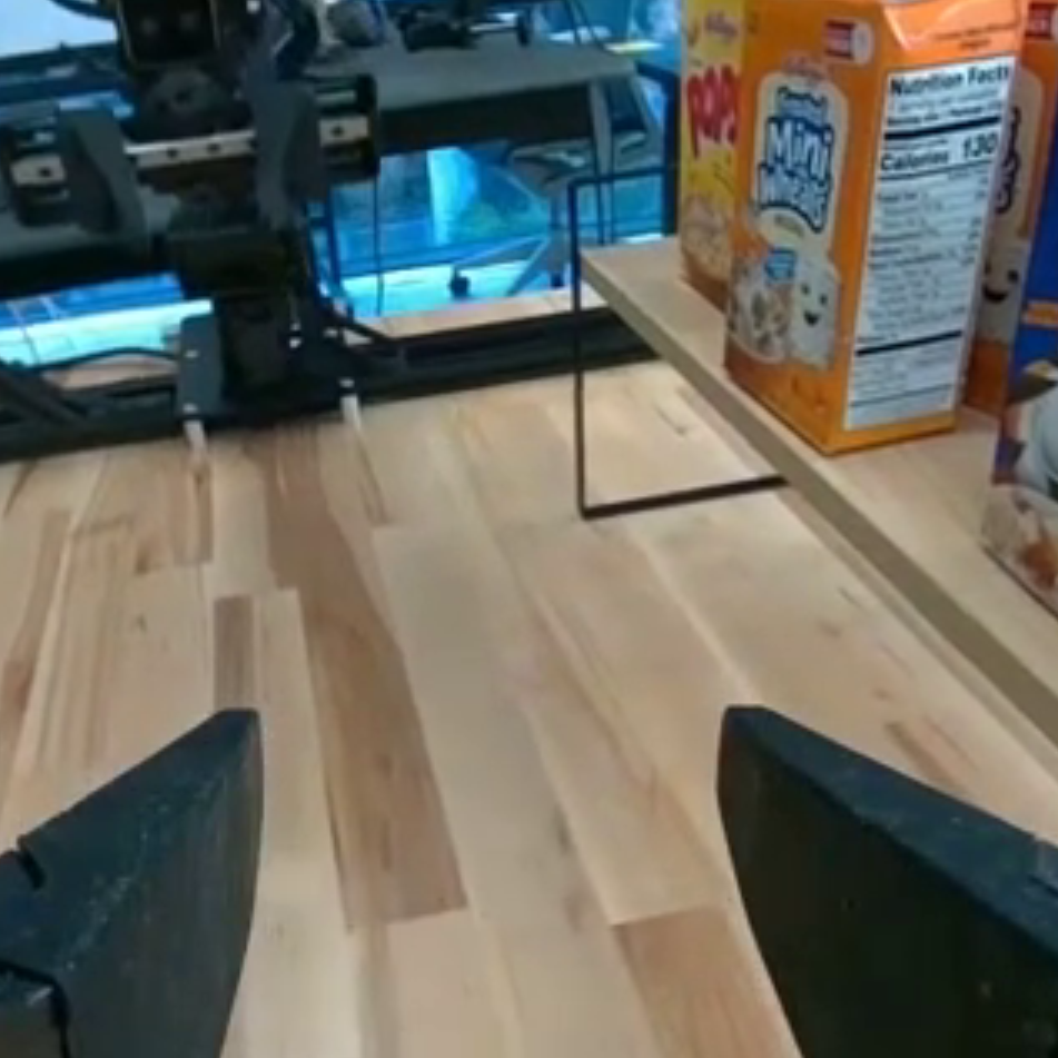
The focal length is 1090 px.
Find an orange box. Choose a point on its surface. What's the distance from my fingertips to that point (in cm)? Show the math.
Where the fingertips would meet: at (505, 749), depth ≈ 10.9 cm
Orange box: at (882, 51), depth ≈ 26.0 cm
Forward = object depth − fingertip depth = 26.0 − 10.9 = 15.1 cm
Right of the fingertips ≈ 10.6 cm
Down from the fingertips ≈ -14.3 cm
Straight-line distance = √(forward² + right² + down²) = √(15.1² + 10.6² + (-14.3)²) = 23.3 cm
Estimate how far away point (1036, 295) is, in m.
0.23
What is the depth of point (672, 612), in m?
0.52
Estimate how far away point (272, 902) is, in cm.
38.8
